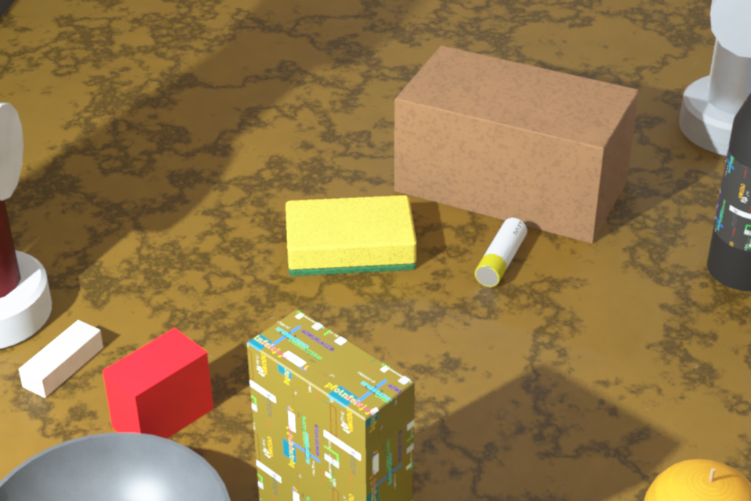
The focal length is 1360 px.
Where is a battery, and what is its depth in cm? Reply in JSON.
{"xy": [501, 252], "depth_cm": 110.1}
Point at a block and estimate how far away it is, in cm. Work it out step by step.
Pixel: (61, 358)
Opposite edges: (26, 388), (96, 328)
Size in pixels = sqrt((96 - 26)**2 + (388 - 328)**2) = 92 px
Physical size ~ 6.8 cm
Distance from the camera = focal length * physical size / size in pixels = 1360 * 6.8 / 92 = 100.5 cm
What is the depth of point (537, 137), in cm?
110.5
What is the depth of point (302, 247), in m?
1.094
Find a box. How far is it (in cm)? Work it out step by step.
Pixel: (514, 142)
Opposite edges: (394, 117), (627, 169)
Size in pixels = sqrt((627 - 394)**2 + (169 - 117)**2) = 239 px
Physical size ~ 20.8 cm
Distance from the camera = focal length * physical size / size in pixels = 1360 * 20.8 / 239 = 118.4 cm
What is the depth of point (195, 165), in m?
1.237
